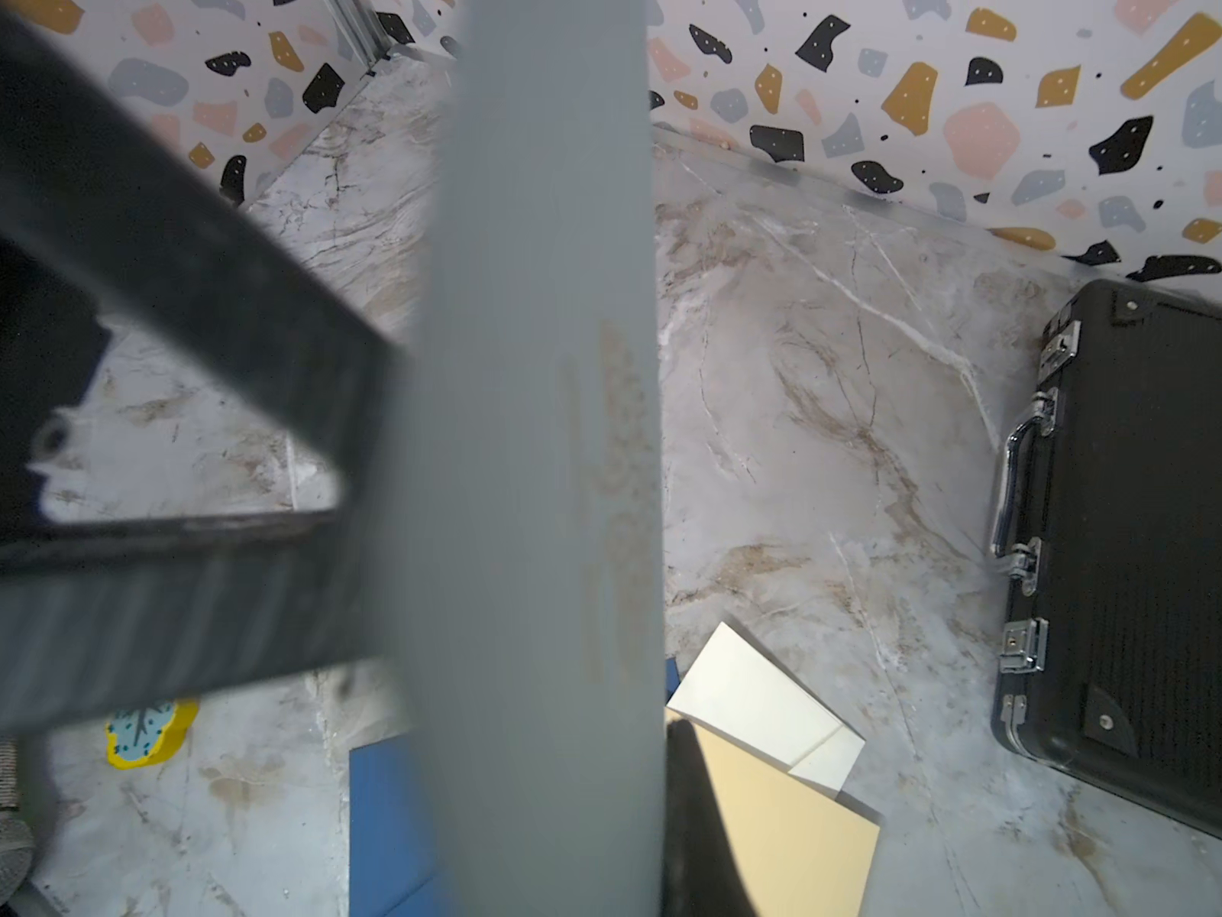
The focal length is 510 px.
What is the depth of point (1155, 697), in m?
0.26
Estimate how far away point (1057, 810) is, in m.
0.30
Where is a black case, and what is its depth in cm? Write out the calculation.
Position in the image: (1214, 488)
Opposite edges: (1200, 829), (1218, 308)
Size in the image = sqrt((1218 - 1200)^2 + (829 - 308)^2) = 521 px
True size ≈ 29.1 cm
Depth = focal length * true size / size in the image = 510 * 29.1 / 521 = 28.5 cm
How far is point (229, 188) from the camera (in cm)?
58.5
